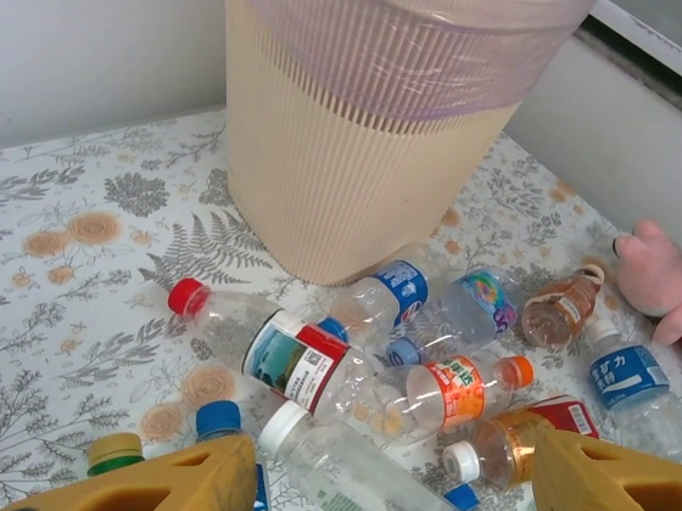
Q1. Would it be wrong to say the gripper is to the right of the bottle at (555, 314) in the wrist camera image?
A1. Yes.

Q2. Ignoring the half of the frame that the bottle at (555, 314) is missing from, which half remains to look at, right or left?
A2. Right.

